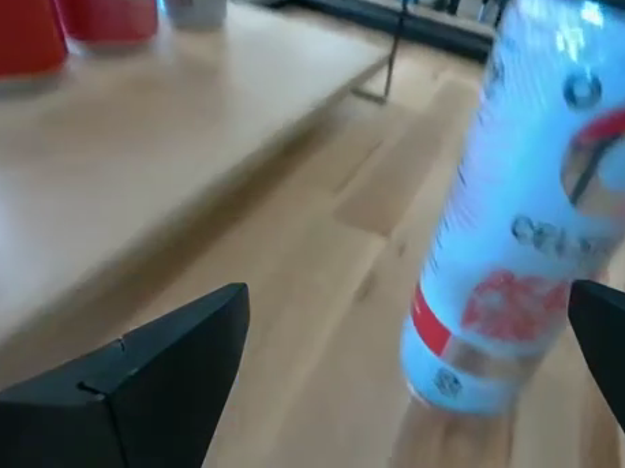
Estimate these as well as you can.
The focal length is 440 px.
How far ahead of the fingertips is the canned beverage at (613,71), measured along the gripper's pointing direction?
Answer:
0.5cm
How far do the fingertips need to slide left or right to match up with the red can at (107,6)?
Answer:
left 17.0cm
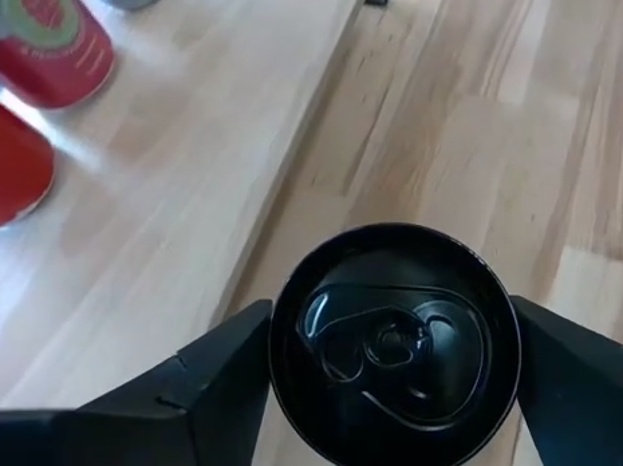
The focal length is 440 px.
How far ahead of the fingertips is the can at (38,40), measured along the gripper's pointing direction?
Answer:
14.2cm
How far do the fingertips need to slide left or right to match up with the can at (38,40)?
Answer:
left 16.8cm
